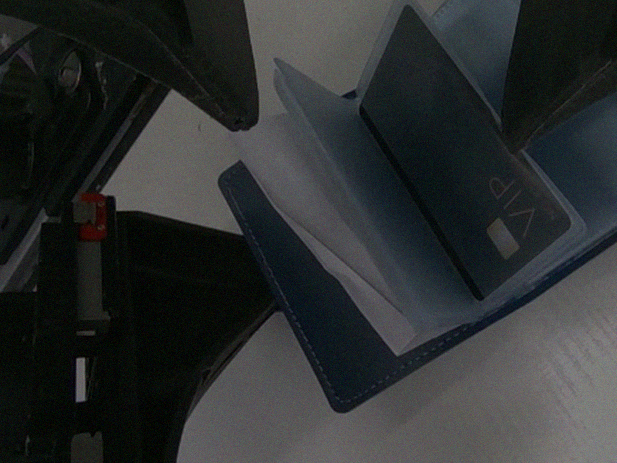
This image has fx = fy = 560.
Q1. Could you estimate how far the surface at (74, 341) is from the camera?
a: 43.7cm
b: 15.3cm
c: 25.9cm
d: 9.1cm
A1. b: 15.3cm

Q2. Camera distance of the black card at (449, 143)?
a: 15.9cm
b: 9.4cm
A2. a: 15.9cm

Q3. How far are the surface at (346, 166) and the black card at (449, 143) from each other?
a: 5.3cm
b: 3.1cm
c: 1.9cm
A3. b: 3.1cm

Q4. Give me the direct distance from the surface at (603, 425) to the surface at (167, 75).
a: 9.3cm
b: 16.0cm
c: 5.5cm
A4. b: 16.0cm

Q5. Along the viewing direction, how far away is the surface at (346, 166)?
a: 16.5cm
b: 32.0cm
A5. a: 16.5cm

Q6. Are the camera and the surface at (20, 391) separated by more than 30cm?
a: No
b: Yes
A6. a: No

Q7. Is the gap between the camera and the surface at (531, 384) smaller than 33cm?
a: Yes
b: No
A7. a: Yes

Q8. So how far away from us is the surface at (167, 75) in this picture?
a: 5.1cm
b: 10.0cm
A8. b: 10.0cm

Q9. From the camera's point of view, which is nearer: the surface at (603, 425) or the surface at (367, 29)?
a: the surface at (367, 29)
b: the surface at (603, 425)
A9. b: the surface at (603, 425)

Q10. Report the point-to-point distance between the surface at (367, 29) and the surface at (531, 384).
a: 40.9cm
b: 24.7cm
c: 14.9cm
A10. c: 14.9cm

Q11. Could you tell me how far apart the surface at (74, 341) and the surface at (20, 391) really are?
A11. 2.0cm

